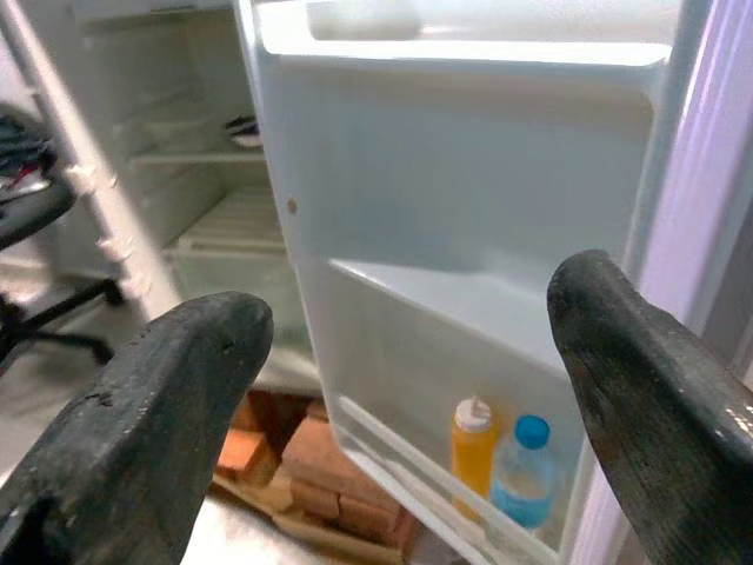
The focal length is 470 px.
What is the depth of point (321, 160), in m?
0.489
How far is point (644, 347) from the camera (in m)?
0.068
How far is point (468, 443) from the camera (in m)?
0.504
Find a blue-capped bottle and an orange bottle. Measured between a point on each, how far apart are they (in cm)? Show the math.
Blue-capped bottle: pixel (524, 477), depth ≈ 44.9 cm
Orange bottle: pixel (474, 430), depth ≈ 49.5 cm
Gap across the image ≈ 4.9 cm
Depth gap = 49.5 - 44.9 = 4.6 cm
Total distance = √(gap across the image² + depth gap²) = √(4.9² + 4.6²) = 6.7 cm
